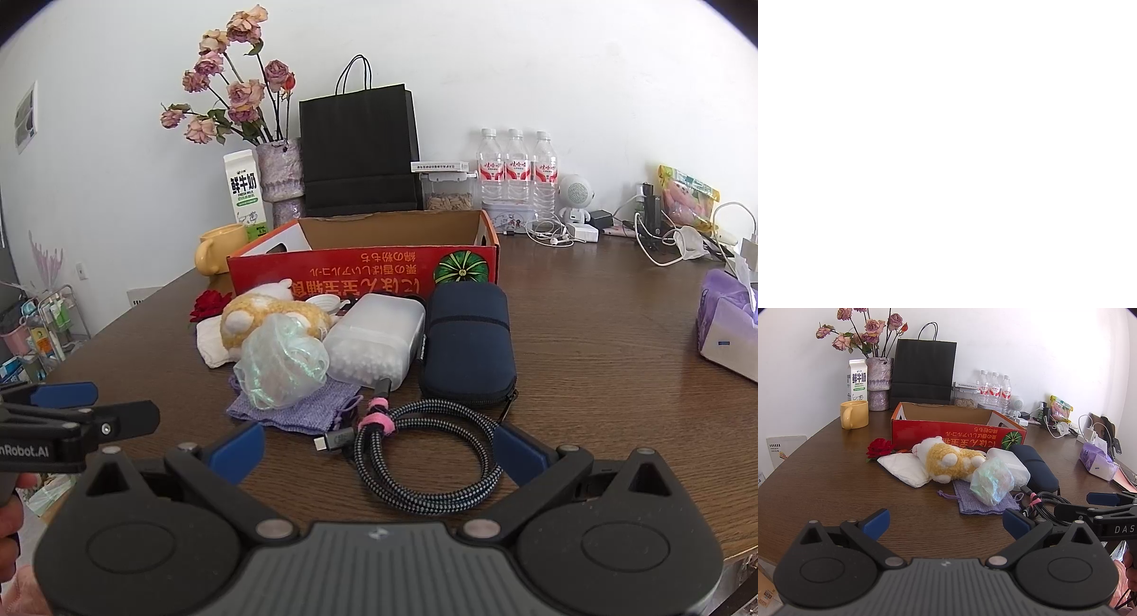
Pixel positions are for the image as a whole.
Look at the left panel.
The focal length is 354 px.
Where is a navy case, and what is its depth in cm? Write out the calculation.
Position in the image: (467, 341)
Endpoints: (425, 337), (512, 347)
Apparent size = sqrt((512 - 425)^2 + (347 - 337)^2) = 88 px
True size ≈ 6.7 cm
Distance = focal length * true size / apparent size = 354 * 6.7 / 88 = 27.0 cm
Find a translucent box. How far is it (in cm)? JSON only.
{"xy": [379, 341], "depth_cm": 25.5}
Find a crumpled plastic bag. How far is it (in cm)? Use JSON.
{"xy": [280, 365], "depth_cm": 22.4}
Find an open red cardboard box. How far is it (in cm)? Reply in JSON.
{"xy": [360, 275], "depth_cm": 38.6}
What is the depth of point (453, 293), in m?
0.31
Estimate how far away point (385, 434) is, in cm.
21.6
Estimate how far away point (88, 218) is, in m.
1.07
